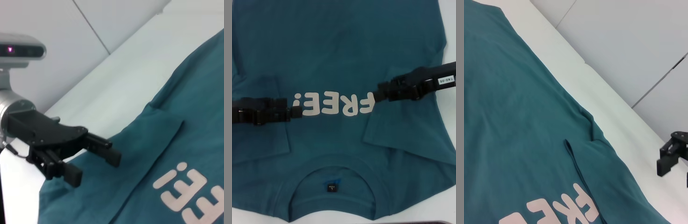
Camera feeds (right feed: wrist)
Operator: Say how much deeper the surface at 516,68 sits than the surface at 491,113.
Robot: Around 0.149 meters, I think.
Operator: is the surface at 493,91 closer than 0.3 meters to the camera
Robot: Nope
Operator: depth from camera for the shirt at 490,116
Robot: The shirt at 490,116 sits about 0.350 meters away.
Operator: Camera distance of the surface at 662,186?
Robot: Its depth is about 0.574 meters.
Operator: How far is the shirt at 490,116 from the surface at 569,165?
Robot: Roughly 0.126 meters in a straight line.
Operator: the depth at the surface at 569,165?
Robot: The surface at 569,165 sits about 0.393 meters away.
